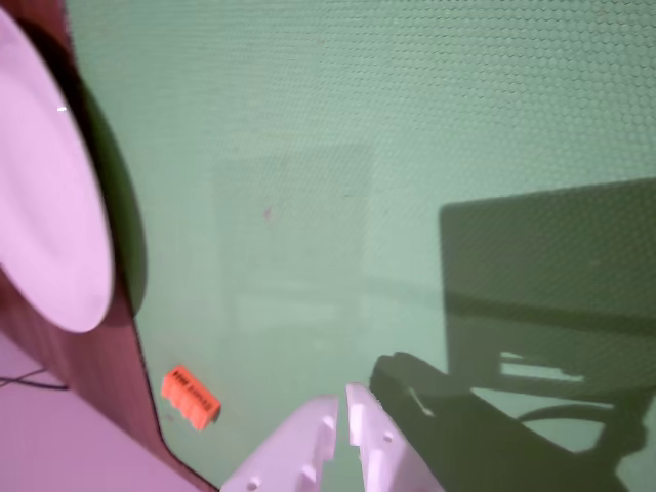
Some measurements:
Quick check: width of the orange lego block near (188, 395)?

Maybe 2 centimetres.

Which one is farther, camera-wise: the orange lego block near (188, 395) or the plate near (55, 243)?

The plate, it's more distant.

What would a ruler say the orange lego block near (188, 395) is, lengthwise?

around 4 centimetres

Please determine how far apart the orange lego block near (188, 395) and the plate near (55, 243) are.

That's roughly 15 centimetres.

